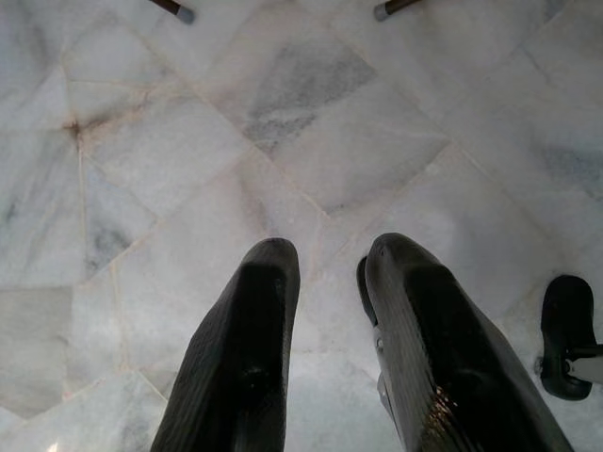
depth from camera for the pale marble floor near (x=188, y=141)
(A) 72.5 cm
(B) 121.9 cm
(C) 204.8 cm
(D) 344.1 cm
=> A
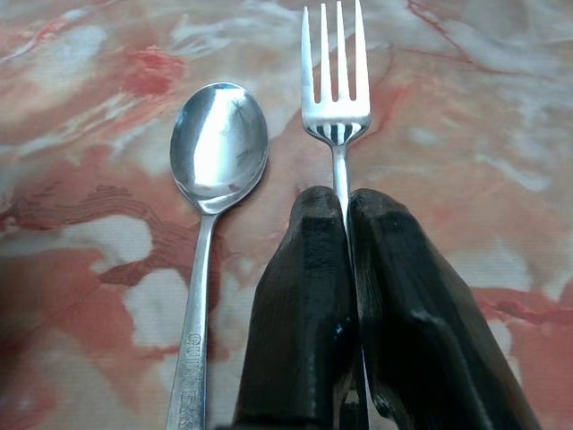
depth from camera for the spoon near (x=218, y=148)
(A) 20.5 cm
(B) 13.6 cm
(C) 9.1 cm
(D) 30.7 cm
=> B
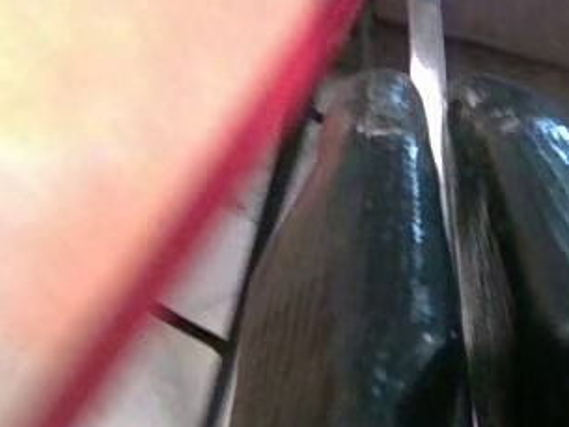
depth from camera for pixel (x=416, y=6)
(A) 18.4 cm
(B) 11.7 cm
=> B
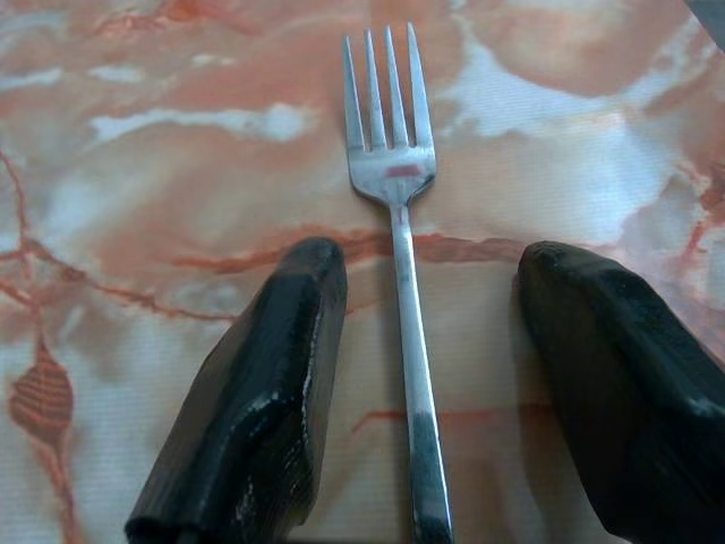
depth from camera for the silver fork near (x=392, y=159)
(A) 2.8 cm
(B) 12.1 cm
(C) 7.5 cm
(D) 4.6 cm
=> B
